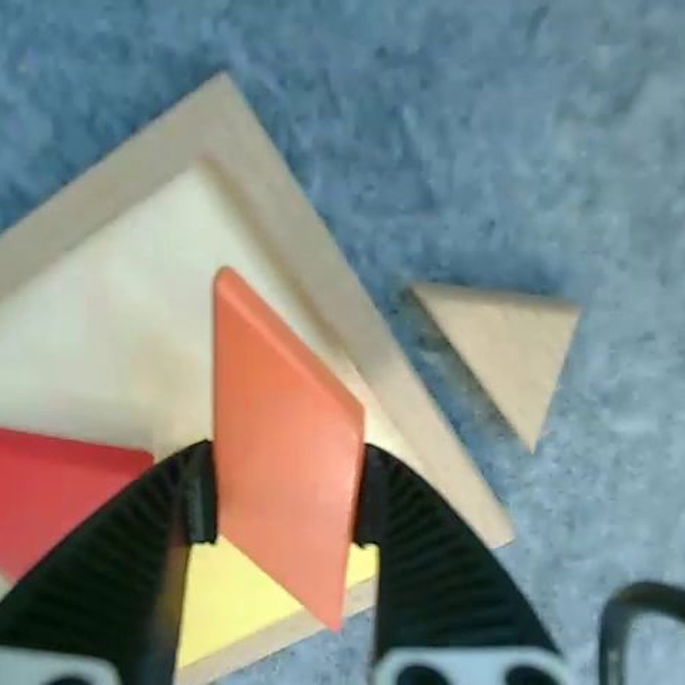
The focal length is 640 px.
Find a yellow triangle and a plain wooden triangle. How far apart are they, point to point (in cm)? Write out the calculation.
Yellow triangle: at (239, 605), depth ≈ 16.0 cm
Plain wooden triangle: at (503, 351), depth ≈ 13.3 cm
Gap across the image ≈ 8.5 cm
Depth gap = 16.0 - 13.3 = 2.7 cm
Distance = √(gap across the image² + depth gap²) = √(8.5² + 2.7²) = 8.9 cm
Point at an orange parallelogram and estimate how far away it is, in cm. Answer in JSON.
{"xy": [283, 443], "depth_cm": 11.0}
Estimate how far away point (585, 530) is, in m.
0.16
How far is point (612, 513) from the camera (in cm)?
15.8
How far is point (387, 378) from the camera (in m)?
0.14
